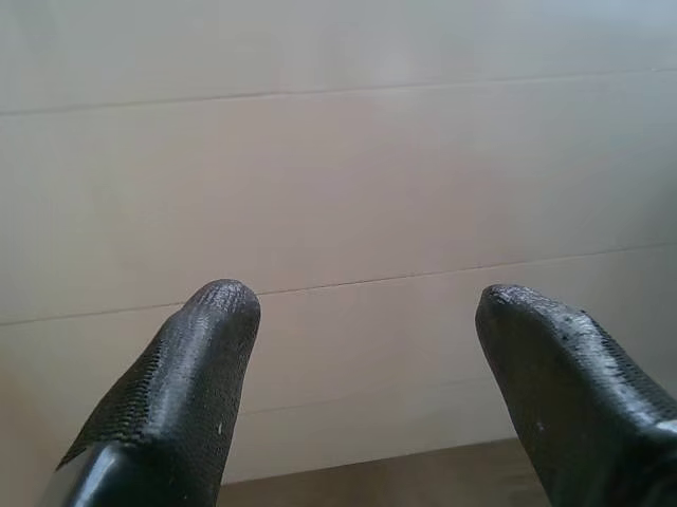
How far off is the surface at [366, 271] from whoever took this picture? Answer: 534mm
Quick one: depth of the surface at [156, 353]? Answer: 68mm
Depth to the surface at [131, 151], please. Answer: 408mm
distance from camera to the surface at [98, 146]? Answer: 401mm
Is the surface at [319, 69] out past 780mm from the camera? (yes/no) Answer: no
